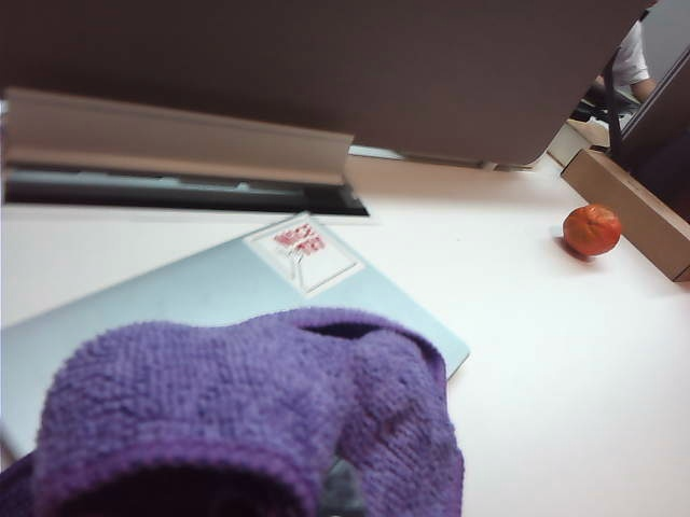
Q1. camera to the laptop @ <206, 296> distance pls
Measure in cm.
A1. 39.1

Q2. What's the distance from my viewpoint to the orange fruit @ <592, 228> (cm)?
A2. 70.7

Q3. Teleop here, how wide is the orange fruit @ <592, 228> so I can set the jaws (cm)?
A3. 8.3

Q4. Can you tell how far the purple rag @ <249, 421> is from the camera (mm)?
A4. 90

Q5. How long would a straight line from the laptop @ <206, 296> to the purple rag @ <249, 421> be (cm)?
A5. 31.7

